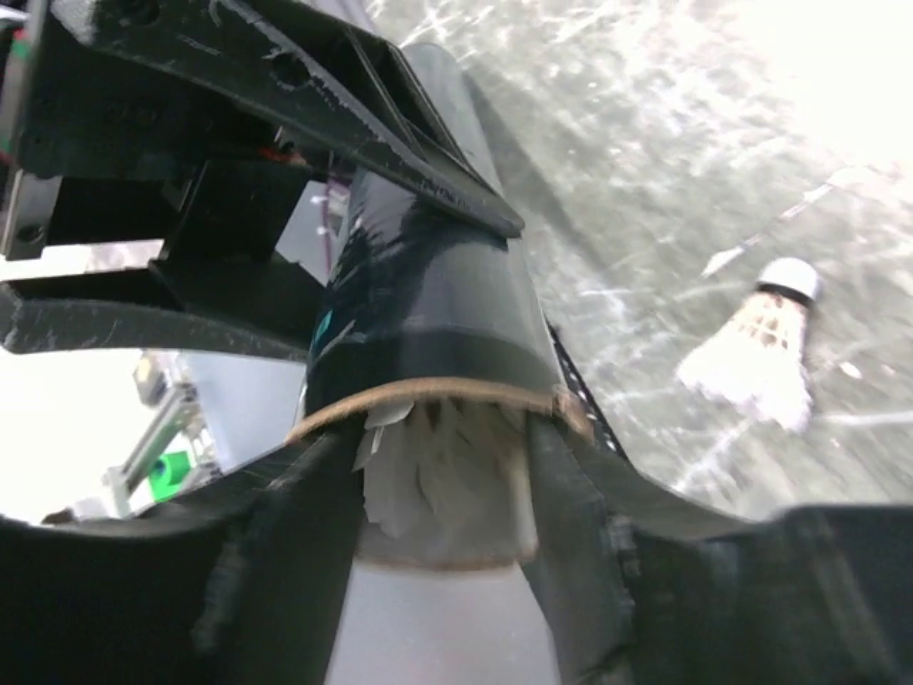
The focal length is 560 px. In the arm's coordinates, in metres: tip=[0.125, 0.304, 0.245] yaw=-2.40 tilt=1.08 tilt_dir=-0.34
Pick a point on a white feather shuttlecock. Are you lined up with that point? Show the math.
White feather shuttlecock: at (445, 467)
Going straight down, the gripper lands at: (447, 409)
Error right in the picture ~ 0.006 m
Error up in the picture ~ -0.014 m
Picture right, in the arm's axes = (cos(yaw), sin(yaw)) = (cos(-2.40), sin(-2.40)) = (-0.737, -0.675)
Picture up, in the arm's axes = (-sin(yaw), cos(yaw)) = (0.675, -0.737)
Move = error right * picture right + error up * picture up = 0.006 * (-0.737, -0.675) + (-0.014) * (0.675, -0.737) = (-0.014, 0.006) m
Target = tip + move = (0.125, 0.304) + (-0.014, 0.006) = (0.111, 0.310) m
Distance to move = sqrt((-0.014)**2 + 0.006**2) = 0.015 m
Lined up (within 0.02 m)? 0.015 < 0.02, so yes
